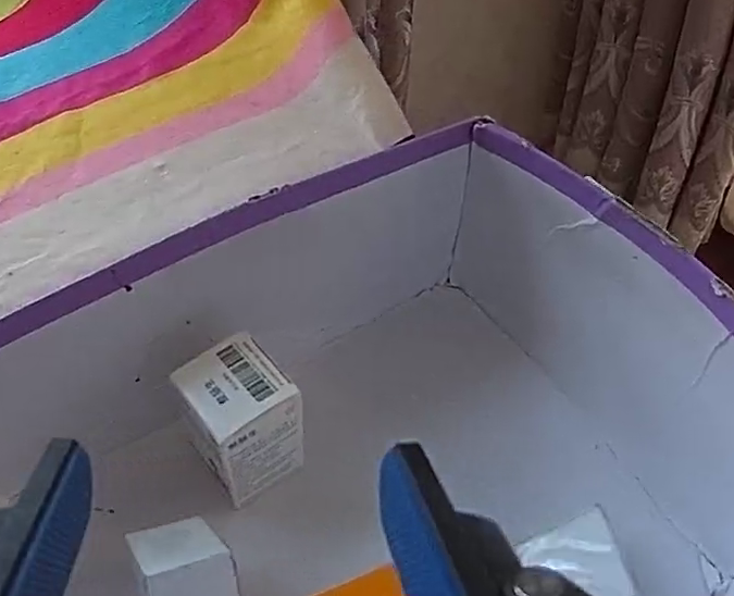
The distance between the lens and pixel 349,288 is 0.337 m.
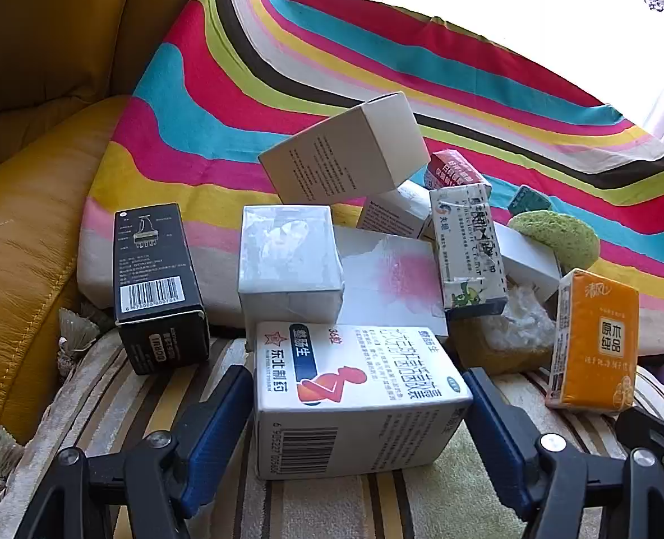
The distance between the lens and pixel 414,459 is 0.106 m.
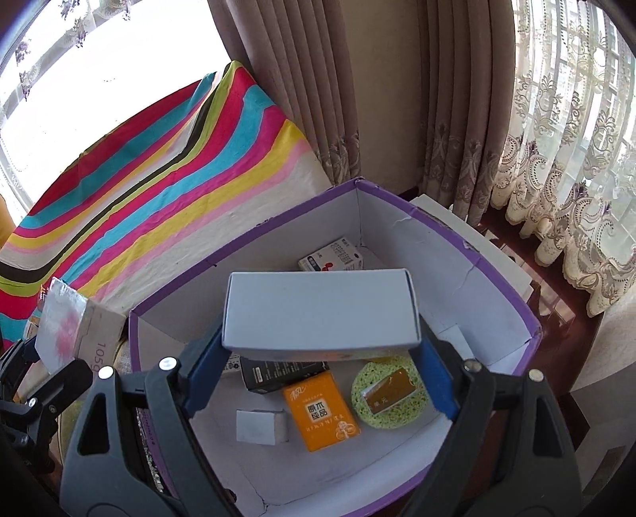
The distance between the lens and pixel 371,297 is 0.101 m.
